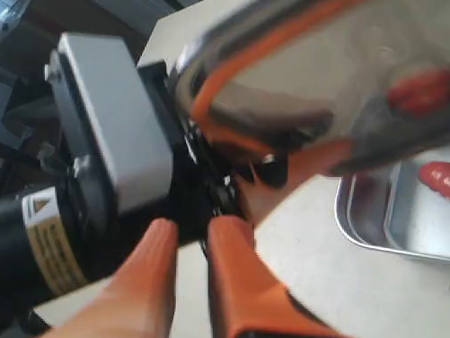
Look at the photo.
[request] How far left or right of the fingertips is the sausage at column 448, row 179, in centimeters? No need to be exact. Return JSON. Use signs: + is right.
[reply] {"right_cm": 20}
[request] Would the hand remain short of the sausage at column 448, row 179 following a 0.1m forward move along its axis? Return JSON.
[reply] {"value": true}
